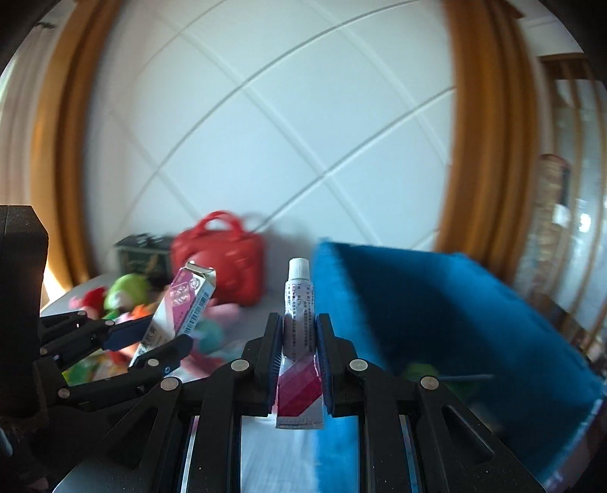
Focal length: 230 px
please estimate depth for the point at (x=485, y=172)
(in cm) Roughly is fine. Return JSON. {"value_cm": 58}
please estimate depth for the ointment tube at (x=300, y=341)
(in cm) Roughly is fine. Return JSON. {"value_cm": 11}
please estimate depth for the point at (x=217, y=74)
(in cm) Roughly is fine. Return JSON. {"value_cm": 58}
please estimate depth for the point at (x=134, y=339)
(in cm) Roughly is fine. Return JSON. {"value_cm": 13}
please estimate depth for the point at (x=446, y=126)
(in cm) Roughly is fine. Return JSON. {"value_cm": 64}
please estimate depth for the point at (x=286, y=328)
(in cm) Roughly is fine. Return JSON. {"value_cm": 11}
